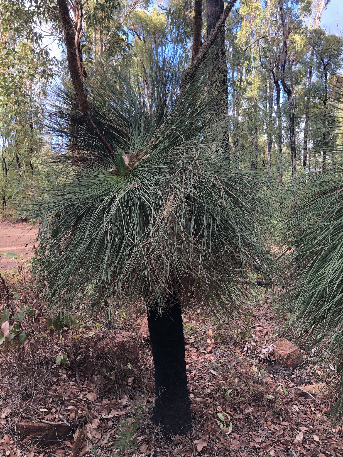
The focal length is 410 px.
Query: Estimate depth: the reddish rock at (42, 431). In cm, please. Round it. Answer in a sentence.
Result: From the lens, the reddish rock at (42, 431) is about 254 cm away.
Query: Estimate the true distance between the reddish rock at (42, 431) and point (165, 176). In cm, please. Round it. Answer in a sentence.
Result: The vector from the reddish rock at (42, 431) to point (165, 176) has a length of 179 cm.
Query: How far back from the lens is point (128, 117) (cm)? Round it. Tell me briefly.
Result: Looking through the camera, point (128, 117) is about 231 cm away.
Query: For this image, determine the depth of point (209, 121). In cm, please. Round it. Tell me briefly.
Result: In camera coordinates, point (209, 121) has a depth of 228 cm.
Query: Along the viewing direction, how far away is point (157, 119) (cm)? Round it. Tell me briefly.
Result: The scene depth at point (157, 119) is 223 cm.
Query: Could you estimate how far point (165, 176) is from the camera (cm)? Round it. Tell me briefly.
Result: The camera is separated from point (165, 176) by 198 cm.
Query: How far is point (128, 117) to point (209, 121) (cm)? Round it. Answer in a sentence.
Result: The segment joining point (128, 117) and point (209, 121) has a length of 46 cm.
